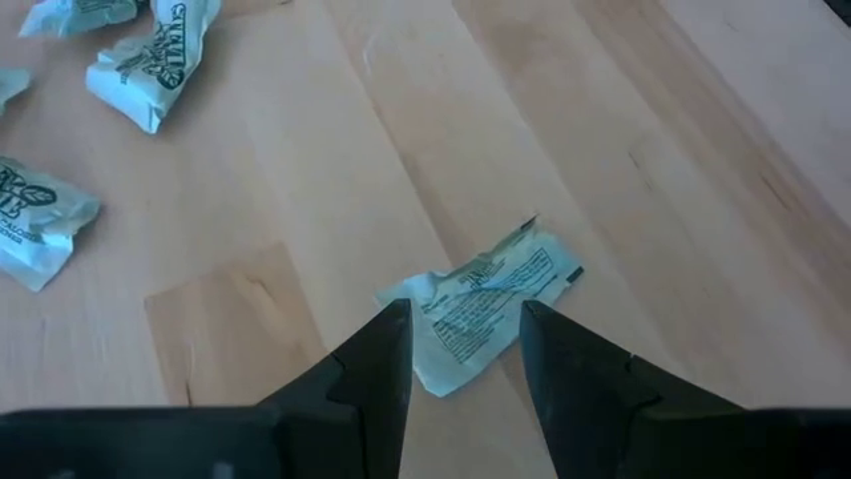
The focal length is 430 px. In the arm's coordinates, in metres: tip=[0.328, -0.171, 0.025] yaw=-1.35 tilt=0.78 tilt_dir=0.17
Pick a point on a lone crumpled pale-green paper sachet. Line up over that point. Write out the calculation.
Lone crumpled pale-green paper sachet: pixel (482, 300)
Spot straight below the gripper: (462, 331)
Offset right in the picture ≈ 0.005 m
Offset up in the picture ≈ 0.009 m
Picture right, in the arm's axes = (cos(yaw), sin(yaw)) = (cos(-1.35), sin(-1.35)) = (0.219, -0.976)
Picture up, in the arm's axes = (-sin(yaw), cos(yaw)) = (0.976, 0.219)
Move = offset right × picture right + offset up × picture up = 0.005 × (0.219, -0.976) + 0.009 × (0.976, 0.219) = (0.010, -0.003) m
Goal = tip + move = (0.328, -0.171) + (0.010, -0.003) = (0.338, -0.174) m
Length of the move = √(0.010² + (-0.003)²) = 0.010 m
Already lined up (within 0.02 m)? 0.010 < 0.02, so yes
